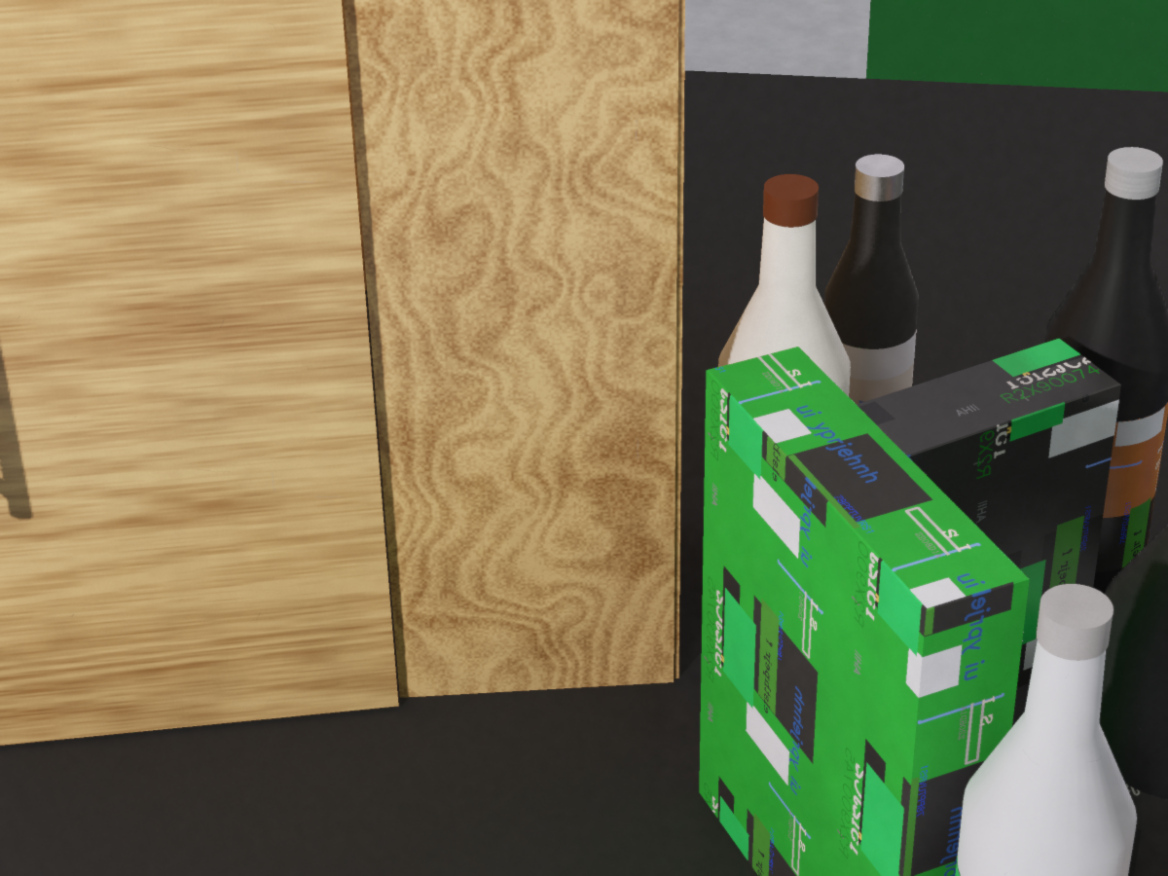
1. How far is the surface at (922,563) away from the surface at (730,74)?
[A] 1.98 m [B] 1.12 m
B
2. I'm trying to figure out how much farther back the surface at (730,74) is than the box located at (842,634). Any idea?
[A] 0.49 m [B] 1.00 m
B
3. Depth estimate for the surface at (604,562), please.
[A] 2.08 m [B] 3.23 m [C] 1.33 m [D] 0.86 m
C
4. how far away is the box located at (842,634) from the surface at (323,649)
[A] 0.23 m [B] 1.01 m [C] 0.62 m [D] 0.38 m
D
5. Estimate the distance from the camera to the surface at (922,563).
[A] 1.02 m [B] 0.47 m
A
